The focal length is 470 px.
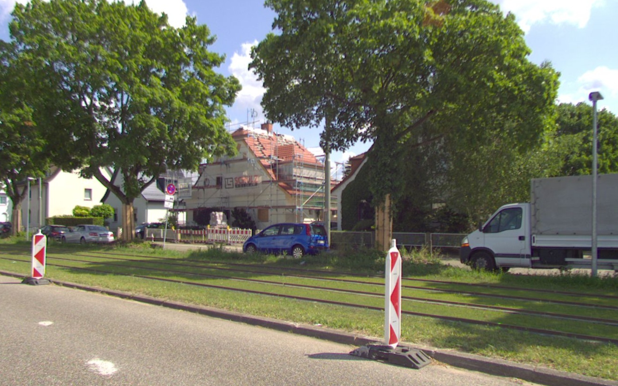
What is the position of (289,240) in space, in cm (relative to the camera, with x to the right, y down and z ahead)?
(-81, 189, 1905)

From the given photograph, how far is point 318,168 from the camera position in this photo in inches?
1631

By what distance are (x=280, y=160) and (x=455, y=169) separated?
59.4 feet

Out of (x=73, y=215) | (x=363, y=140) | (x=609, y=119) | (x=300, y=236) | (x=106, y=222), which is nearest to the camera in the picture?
(x=300, y=236)

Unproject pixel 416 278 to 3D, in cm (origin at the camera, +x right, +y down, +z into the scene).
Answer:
(293, 228, 1304)

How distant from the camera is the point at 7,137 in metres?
35.3

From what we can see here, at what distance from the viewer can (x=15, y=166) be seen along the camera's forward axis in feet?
113

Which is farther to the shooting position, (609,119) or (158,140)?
(609,119)

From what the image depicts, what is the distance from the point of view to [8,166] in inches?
1397

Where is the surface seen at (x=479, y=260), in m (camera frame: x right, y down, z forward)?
(5.15, 2.01, 14.57)

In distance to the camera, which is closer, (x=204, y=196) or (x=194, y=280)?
(x=194, y=280)

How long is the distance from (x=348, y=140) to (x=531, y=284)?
11.7 m

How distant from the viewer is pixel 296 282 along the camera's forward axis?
1187 cm

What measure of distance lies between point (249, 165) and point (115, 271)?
2593 centimetres

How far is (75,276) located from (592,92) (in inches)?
553

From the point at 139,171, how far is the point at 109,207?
28.2 meters

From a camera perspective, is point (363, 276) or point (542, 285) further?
point (363, 276)

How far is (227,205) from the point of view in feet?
135

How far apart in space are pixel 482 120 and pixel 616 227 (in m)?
4.58

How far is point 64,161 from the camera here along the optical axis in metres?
25.6

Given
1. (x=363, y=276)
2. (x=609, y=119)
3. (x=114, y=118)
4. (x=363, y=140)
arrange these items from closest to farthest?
(x=363, y=276)
(x=363, y=140)
(x=114, y=118)
(x=609, y=119)

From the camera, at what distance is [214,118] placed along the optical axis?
27798 millimetres

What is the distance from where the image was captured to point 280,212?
123 ft
